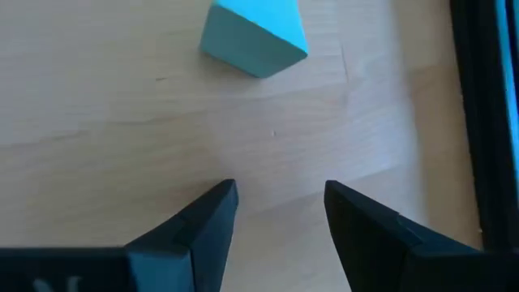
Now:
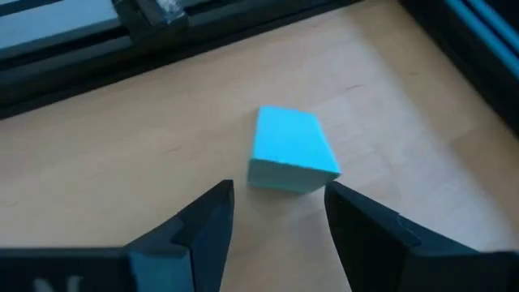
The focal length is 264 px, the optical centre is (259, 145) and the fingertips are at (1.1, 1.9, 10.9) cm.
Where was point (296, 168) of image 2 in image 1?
[264, 33]
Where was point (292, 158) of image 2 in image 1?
[260, 20]
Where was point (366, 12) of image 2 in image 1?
out of view
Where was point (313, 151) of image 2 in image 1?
[284, 19]
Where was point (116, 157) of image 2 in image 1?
out of view
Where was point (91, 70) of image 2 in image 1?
out of view
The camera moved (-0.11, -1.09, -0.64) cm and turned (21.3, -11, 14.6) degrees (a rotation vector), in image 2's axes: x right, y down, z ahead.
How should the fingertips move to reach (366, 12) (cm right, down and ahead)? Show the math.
In image 1: out of view, so can't triangulate
Estimated depth ≈ 17.8 cm
Right of the camera ≈ 7.4 cm
Down from the camera ≈ -9.1 cm
From the fingertips = (right, down, depth) − fingertips = (7.4, -9.1, 17.8) − (1.1, 1.9, 10.9) = (6.3, -11.0, 6.9) cm
Between the fingers? no
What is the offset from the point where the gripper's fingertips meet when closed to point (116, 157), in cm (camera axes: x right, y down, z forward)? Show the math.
In image 1: out of view, so can't triangulate
Estimated depth ≈ 13.1 cm
Right of the camera = (x − centre x) × depth ÷ focal length = (116 − 259) × 13.1 ÷ 264 = -7.1 cm
Down from the camera = (y − centre y) × depth ÷ focal length = (157 − 145) × 13.1 ÷ 264 = 0.6 cm
From the fingertips = (right, down, depth) − fingertips = (-7.1, 0.6, 13.1) − (1.1, 1.9, 10.9) = (-8.2, -1.3, 2.2) cm
Between the fingers? no
